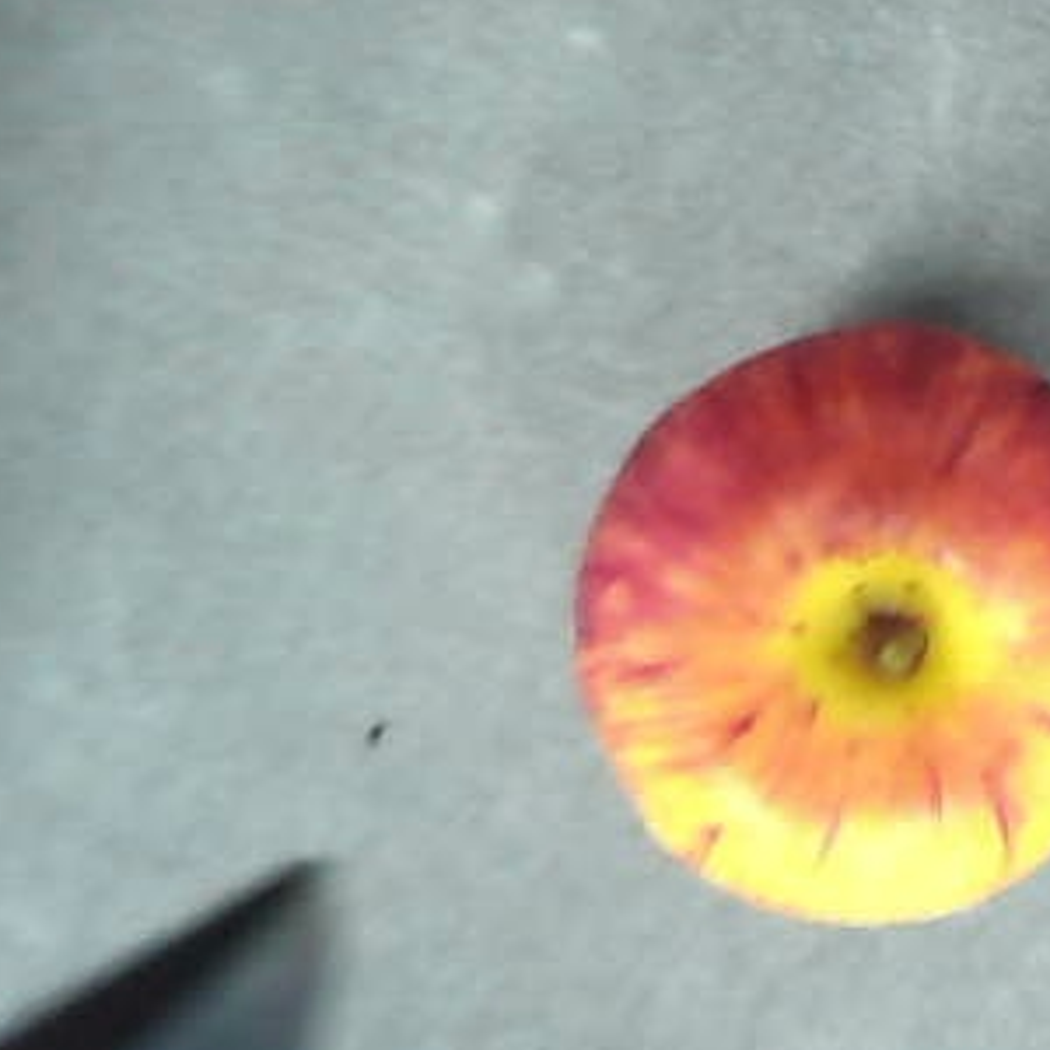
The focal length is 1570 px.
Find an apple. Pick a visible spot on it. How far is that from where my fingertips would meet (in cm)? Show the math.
Where the fingertips would meet: pixel (754, 898), depth ≈ 13.4 cm
Apple: pixel (873, 607), depth ≈ 17.7 cm
Ahead = object depth - fingertip depth = 17.7 - 13.4 = 4.3 cm
Right of the fingertips ≈ 1.3 cm
Down from the fingertips ≈ -2.4 cm
Total distance = √(ahead² + right² + down²) = √(4.3² + 1.3² + (-2.4)²) = 5.1 cm
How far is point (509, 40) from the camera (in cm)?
24.3
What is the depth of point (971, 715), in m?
0.18
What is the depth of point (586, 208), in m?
0.24
